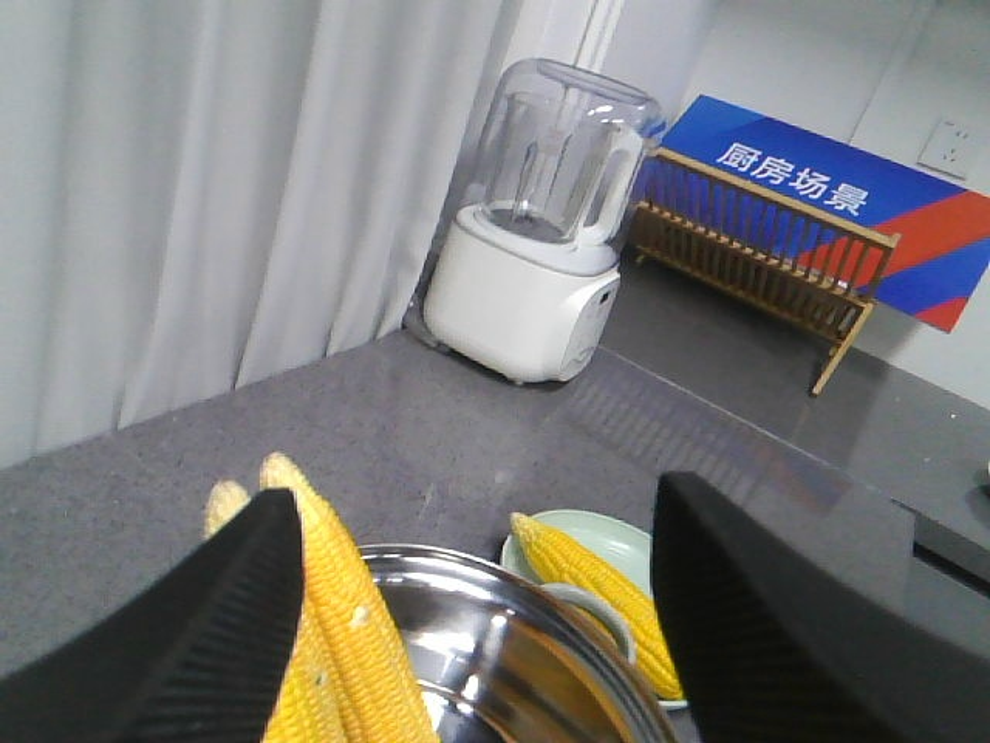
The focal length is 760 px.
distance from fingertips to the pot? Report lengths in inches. 13 inches.
